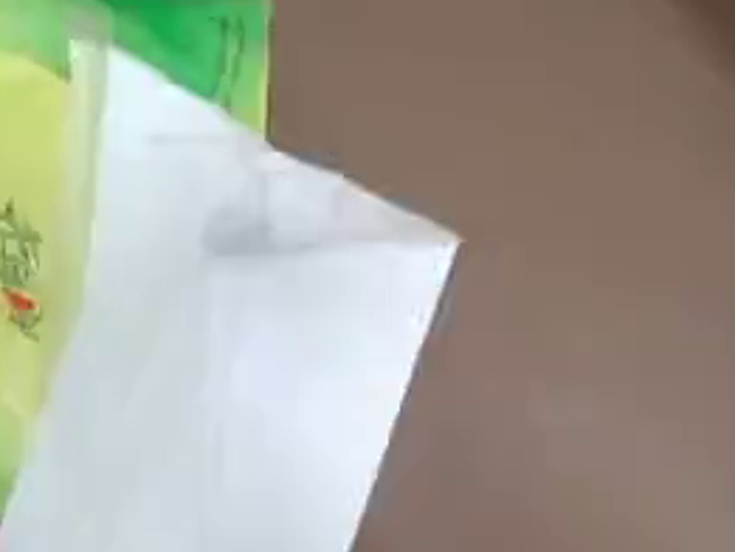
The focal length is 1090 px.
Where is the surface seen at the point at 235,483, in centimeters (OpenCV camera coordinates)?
(-1.8, 2.8, 14.7)

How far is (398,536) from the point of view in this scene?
390 millimetres

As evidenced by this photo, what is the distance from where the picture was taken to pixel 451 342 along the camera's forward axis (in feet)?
1.259

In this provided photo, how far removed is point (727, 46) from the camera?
419 mm

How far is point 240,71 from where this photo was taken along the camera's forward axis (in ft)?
0.872

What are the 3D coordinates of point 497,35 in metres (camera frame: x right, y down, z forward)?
(0.042, -0.076, 0.368)

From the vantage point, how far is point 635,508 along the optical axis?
0.448 meters

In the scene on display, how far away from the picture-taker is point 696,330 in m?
0.443

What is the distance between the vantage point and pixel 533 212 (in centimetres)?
39.0

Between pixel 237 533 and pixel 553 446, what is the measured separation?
28.8 centimetres

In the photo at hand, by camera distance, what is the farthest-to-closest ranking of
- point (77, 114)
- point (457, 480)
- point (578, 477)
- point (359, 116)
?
point (578, 477) → point (457, 480) → point (359, 116) → point (77, 114)

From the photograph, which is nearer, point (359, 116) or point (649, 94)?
point (359, 116)

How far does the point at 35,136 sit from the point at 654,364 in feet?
0.925

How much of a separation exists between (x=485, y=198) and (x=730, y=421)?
6.61 inches

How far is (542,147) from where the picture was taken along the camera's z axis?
0.386 meters

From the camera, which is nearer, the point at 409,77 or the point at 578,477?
the point at 409,77

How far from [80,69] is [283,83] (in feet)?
0.351
